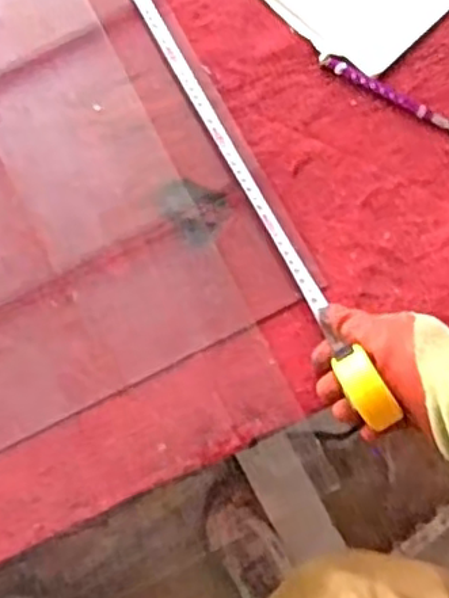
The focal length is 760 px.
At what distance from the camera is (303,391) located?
688 millimetres

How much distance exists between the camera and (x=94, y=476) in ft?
2.188

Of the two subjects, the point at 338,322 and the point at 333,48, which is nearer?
the point at 338,322

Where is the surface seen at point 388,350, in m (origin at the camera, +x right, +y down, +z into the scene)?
(0.128, 0.039, 0.611)

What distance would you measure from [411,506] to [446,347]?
94.9cm

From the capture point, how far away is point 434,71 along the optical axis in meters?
0.760

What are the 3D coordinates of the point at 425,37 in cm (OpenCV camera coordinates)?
(20.5, -26.7, 76.4)

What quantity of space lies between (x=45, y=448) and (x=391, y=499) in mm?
979

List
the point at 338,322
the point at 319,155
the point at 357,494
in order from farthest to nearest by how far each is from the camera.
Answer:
the point at 357,494 > the point at 319,155 > the point at 338,322

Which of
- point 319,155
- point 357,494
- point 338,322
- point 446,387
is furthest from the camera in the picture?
point 357,494

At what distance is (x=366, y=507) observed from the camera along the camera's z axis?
1496mm

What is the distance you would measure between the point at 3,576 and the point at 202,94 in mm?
1011

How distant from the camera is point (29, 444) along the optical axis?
669 millimetres

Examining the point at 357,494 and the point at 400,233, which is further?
the point at 357,494

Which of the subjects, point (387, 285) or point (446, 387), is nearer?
point (446, 387)

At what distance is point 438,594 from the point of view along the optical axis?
66.8cm

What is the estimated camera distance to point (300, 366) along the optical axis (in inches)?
27.27

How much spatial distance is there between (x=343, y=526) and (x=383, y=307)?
901mm

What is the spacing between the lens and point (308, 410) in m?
0.688

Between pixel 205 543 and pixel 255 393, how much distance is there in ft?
2.695

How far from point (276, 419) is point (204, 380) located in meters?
0.072

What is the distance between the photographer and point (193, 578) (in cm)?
142.3

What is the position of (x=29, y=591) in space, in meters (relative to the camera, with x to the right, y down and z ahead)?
(-0.342, 0.506, 1.374)
